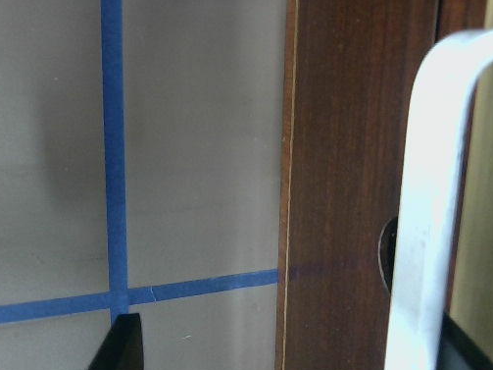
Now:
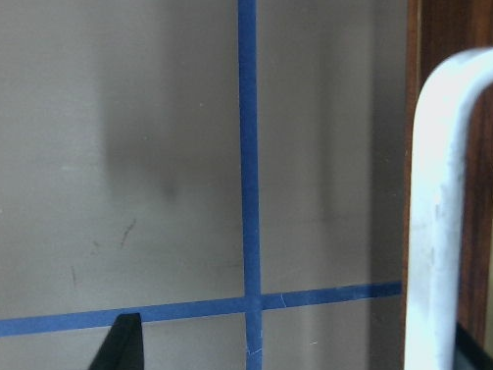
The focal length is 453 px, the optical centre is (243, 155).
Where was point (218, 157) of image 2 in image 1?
[77, 139]
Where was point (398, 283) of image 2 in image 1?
[274, 271]
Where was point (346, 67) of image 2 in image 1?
[222, 46]
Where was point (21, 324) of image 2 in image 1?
out of view
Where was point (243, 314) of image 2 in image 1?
[108, 311]
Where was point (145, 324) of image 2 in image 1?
out of view
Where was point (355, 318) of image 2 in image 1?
[230, 309]
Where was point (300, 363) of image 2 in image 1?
[172, 359]
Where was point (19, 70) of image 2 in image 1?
out of view
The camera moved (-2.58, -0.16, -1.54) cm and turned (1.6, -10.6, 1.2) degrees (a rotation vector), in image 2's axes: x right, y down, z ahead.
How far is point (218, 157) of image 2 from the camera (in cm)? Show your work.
Match in image 1: (77, 139)
Lens distortion: small
Corrected for the turn = (77, 139) rotated by (-1.6, 10.6, -1.2) degrees = (167, 155)
Disparity in x = 167 - 218 = -51 px
Pixels from centre = 167 - 243 = -76 px
Depth = (focal length * move right - pixels from centre * move ahead) / disparity = (453 * (-2.58) - (-76) * (-1.54)) / (-51) = (-1168.74 - 117.04) / (-51) = -1285.78 / (-51) = 25.2 cm
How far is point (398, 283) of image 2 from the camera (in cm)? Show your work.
Match in image 1: (274, 271)
Lens distortion: small
Corrected for the turn = (274, 271) rotated by (-1.6, 10.6, -1.2) degrees = (364, 287)
Disparity in x = 364 - 398 = -34 px
Pixels from centre = 364 - 243 = 121 px
Depth = (focal length * move right - pixels from centre * move ahead) / disparity = (453 * (-2.58) - 121 * (-1.54)) / (-34) = (-1168.74 - (-186.34)) / (-34) = -982.4 / (-34) = 28.9 cm
